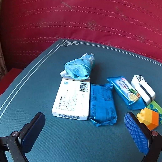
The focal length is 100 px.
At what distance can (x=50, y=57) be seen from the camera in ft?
1.07

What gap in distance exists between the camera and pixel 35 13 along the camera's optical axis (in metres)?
0.46

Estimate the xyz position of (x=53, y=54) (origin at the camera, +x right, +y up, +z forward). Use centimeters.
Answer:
(-10.3, 10.1, 34.7)

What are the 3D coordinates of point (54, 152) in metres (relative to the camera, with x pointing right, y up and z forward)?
(-0.045, -0.114, 0.121)

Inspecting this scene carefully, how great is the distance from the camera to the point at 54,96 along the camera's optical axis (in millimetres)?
207

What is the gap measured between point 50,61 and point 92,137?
0.26m

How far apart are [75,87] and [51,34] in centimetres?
48.3

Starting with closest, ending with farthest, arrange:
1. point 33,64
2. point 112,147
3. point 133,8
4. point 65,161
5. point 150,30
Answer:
point 65,161, point 112,147, point 33,64, point 133,8, point 150,30

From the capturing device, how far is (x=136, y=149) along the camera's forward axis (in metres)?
0.12

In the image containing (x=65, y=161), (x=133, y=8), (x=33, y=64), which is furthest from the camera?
(x=133, y=8)

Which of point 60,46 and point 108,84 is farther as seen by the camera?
point 60,46

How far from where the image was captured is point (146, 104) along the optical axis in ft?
0.63

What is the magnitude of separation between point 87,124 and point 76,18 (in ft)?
1.76

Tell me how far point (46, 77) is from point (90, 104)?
143 mm

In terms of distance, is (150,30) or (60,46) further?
(150,30)

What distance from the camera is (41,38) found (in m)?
0.55

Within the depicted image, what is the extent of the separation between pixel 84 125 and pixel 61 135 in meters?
0.04

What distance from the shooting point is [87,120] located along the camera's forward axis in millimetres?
172

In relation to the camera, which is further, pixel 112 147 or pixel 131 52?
pixel 131 52

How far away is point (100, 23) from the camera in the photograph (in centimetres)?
47.7

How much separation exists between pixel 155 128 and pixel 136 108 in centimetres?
7.2

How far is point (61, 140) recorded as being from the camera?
0.14m

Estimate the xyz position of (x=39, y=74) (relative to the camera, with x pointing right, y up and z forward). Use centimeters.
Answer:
(-11.8, 1.7, 25.6)
